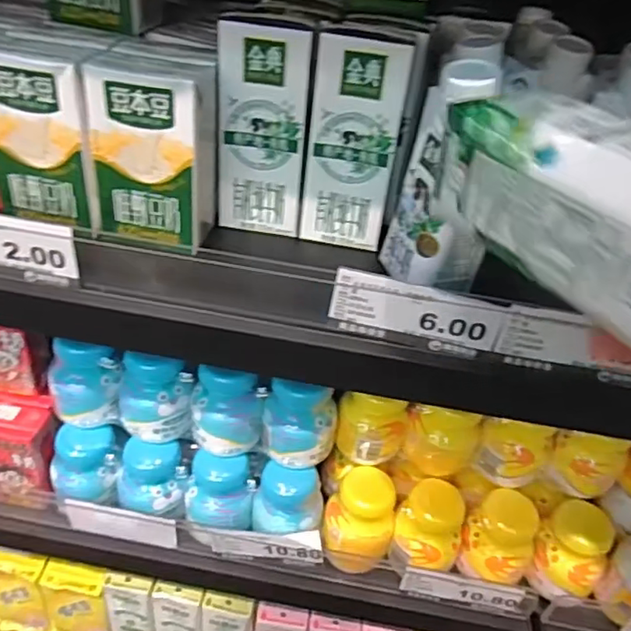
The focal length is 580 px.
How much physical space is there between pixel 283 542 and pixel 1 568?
34.0 centimetres

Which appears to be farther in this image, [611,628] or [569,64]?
[611,628]

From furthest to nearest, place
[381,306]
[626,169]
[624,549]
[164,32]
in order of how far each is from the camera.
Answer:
[624,549] > [164,32] > [381,306] > [626,169]

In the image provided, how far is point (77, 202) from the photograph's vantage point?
362 mm

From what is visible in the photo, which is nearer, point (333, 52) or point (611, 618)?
point (333, 52)

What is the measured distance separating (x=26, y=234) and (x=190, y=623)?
17.12 inches

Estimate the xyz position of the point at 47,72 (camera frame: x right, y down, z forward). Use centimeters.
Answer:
(-14.7, -13.4, 31.8)

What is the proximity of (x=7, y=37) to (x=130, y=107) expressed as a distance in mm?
96

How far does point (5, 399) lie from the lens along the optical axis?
479 mm

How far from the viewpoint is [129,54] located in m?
0.340

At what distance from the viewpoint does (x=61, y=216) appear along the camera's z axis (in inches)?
14.42

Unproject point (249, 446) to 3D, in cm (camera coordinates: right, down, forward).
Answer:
(-5.1, 10.2, 45.1)

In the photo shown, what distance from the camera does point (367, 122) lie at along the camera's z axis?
0.352 meters

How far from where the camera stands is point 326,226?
393 millimetres

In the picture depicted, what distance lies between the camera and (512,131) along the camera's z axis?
180 mm

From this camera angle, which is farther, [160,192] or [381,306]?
[160,192]

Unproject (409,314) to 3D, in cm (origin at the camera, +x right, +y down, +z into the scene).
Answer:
(5.0, -0.1, 31.1)

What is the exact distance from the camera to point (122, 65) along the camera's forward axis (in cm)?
32.3

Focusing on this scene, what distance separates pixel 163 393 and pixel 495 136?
0.323 meters

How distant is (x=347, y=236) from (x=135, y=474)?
255 millimetres

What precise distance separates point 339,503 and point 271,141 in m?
0.279

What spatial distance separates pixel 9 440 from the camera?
1.467ft

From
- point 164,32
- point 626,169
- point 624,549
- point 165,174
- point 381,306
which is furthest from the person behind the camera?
point 624,549
